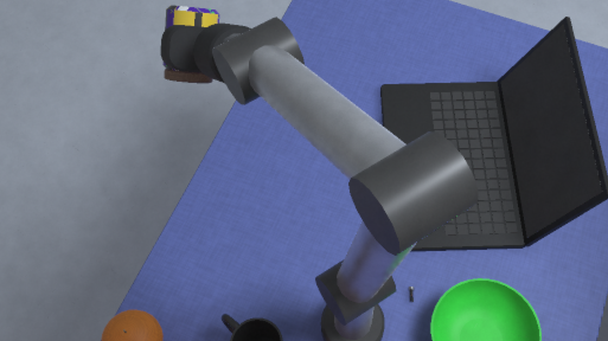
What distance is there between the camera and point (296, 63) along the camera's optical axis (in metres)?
0.74

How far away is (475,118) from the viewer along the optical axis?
124.8cm

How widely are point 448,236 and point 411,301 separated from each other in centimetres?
11.9

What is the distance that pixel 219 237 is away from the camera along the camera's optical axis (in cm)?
117.8

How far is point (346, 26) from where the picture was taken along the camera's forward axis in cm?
136.4

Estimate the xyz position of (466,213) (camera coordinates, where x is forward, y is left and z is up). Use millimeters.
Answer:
(1168, -254, -68)

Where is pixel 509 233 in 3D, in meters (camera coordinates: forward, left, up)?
(1.149, -0.316, -0.098)

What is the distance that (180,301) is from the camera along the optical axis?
3.716ft

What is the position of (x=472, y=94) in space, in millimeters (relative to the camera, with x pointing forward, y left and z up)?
(1271, -288, 130)

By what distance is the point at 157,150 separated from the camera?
213.0 cm

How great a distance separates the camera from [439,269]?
44.87 inches

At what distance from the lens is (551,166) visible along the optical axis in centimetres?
110.6

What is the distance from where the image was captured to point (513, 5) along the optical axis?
91.93 inches
